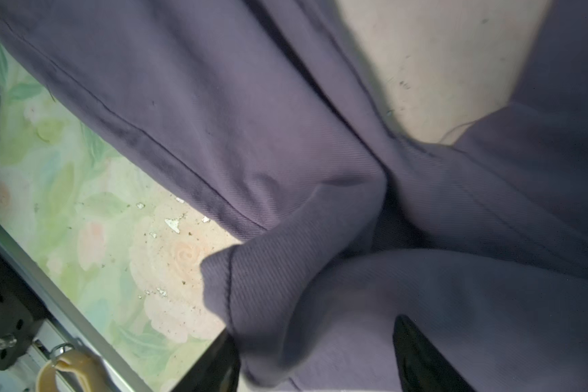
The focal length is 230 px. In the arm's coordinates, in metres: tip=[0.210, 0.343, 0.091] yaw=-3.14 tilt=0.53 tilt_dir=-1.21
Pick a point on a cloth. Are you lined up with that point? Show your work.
Cloth: pixel (478, 236)
Spot straight below the gripper: (332, 272)
Gap right in the picture: about 0.093 m
Gap up in the picture: about 0.028 m
Picture right, in the arm's axes = (cos(yaw), sin(yaw)) = (cos(-3.14), sin(-3.14)) = (-1.000, -0.002)
Picture up, in the arm's axes = (-sin(yaw), cos(yaw)) = (0.002, -1.000)
Move = gap right * picture right + gap up * picture up = 0.093 * (-1.000, -0.002) + 0.028 * (0.002, -1.000) = (-0.093, -0.028) m
New position = tip + move = (0.210, 0.343) + (-0.093, -0.028) = (0.117, 0.315) m
Distance to move = sqrt((-0.093)^2 + (-0.028)^2) = 0.097 m
Lined up (within 0.02 m)? 0.097 >= 0.02, so no
